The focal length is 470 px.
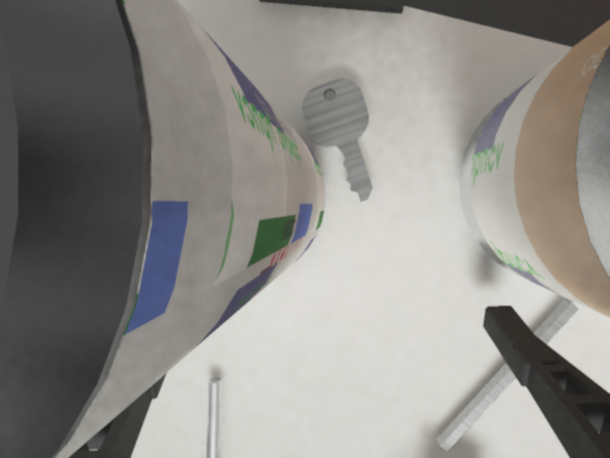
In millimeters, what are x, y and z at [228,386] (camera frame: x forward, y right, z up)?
(161, -26, -54)

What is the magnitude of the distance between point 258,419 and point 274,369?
0.018 m

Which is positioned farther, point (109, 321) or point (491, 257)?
point (491, 257)

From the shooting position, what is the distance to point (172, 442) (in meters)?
0.164

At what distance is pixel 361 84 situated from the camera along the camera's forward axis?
5.93 inches

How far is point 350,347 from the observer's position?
0.155 m

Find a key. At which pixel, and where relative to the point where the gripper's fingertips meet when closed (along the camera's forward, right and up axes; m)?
(340, 127), offset (0.010, 0.003, 0.059)

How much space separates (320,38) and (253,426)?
0.131m

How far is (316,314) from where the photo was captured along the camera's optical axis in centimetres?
15.6

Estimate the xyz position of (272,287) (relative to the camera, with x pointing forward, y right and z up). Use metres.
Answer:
(0.157, -0.011, -0.020)

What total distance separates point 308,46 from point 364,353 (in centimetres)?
10.2

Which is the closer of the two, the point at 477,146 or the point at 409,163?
the point at 477,146

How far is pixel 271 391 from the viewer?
159 millimetres

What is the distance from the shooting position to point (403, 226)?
15.1 cm

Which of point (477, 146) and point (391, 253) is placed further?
point (391, 253)

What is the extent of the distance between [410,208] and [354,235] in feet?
0.065

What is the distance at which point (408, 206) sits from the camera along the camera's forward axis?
0.495 feet

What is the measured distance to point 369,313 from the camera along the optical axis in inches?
6.06

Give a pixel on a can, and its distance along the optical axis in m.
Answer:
(129,207), 0.025 m
